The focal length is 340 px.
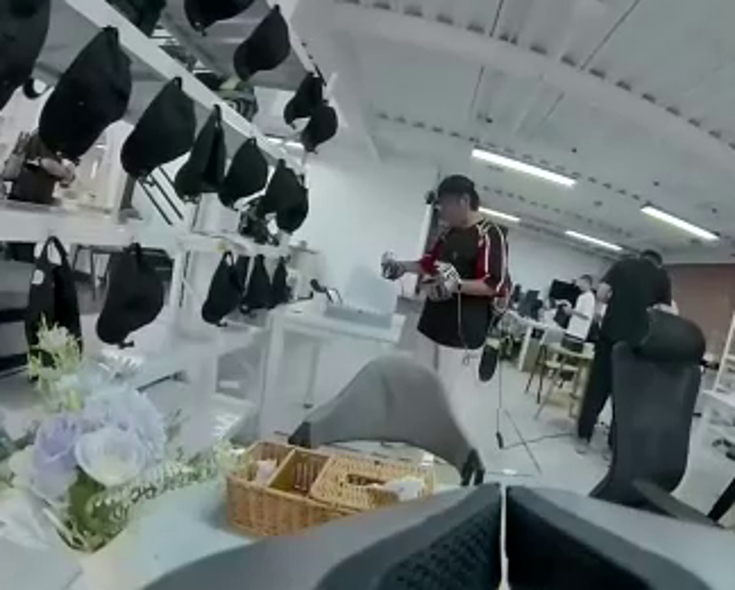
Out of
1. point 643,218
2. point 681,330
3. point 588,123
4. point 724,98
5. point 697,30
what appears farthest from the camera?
point 643,218

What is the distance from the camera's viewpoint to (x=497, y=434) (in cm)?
238.4

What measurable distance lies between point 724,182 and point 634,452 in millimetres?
3658

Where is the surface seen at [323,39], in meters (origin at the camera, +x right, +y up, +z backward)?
(-0.496, 2.056, -2.613)

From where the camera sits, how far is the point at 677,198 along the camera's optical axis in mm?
3124

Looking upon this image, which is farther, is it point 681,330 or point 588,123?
point 588,123

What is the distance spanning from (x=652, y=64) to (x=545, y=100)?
44.39 inches

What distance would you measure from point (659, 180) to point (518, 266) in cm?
261.9

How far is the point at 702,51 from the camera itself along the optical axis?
120.7 cm

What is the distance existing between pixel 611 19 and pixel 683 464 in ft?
8.298

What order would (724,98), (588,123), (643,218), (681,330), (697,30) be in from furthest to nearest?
(643,218)
(588,123)
(724,98)
(697,30)
(681,330)

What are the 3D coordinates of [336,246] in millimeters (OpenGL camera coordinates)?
(-500, 778, -5759)

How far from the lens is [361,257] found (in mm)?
5730

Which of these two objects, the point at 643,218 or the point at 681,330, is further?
the point at 643,218

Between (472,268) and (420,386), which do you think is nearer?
(420,386)

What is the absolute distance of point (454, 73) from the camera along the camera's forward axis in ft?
9.442

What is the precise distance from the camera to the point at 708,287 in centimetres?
318.4

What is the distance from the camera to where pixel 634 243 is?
4046mm

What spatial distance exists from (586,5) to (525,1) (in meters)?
0.646

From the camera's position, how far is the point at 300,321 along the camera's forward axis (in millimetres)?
1690

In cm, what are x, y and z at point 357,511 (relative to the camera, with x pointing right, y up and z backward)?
(-3.2, -30.0, -44.8)

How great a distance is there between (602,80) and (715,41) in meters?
0.930

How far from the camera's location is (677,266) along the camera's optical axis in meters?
3.827
